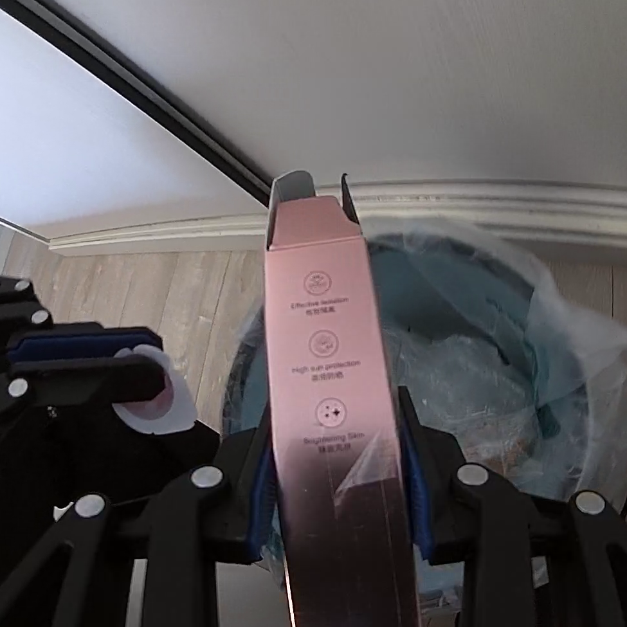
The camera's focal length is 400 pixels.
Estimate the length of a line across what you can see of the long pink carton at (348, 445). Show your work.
Real size ≈ 3.1 cm
Endpoints: (274, 453), (397, 440)
Size in pixels = √((397 - 274)² + (453 - 440)²) = 124 px
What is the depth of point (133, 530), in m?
0.066
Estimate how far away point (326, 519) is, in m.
0.088
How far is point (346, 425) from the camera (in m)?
0.098
